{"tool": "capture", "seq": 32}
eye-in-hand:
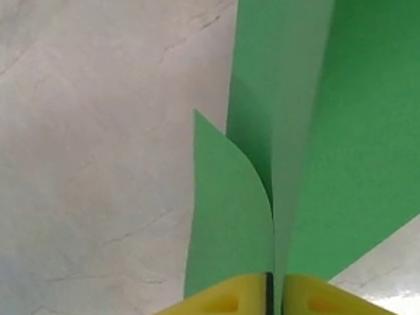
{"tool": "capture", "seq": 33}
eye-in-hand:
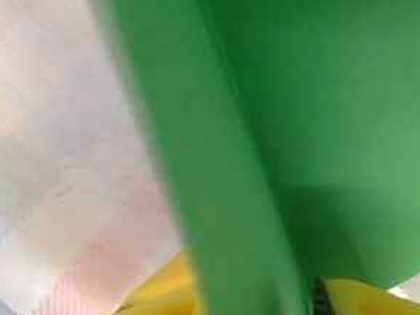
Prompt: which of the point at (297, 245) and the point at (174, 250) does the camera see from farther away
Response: The point at (174, 250).

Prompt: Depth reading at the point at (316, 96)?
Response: Roughly 4.6 inches.

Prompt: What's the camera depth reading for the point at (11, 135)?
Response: Roughly 10.9 inches.

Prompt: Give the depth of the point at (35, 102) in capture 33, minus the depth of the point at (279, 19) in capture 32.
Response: 1.9 inches.

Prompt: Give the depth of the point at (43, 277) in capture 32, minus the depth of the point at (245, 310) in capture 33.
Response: 8.1 inches.

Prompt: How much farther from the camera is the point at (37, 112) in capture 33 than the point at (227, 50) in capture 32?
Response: 1.5 inches.

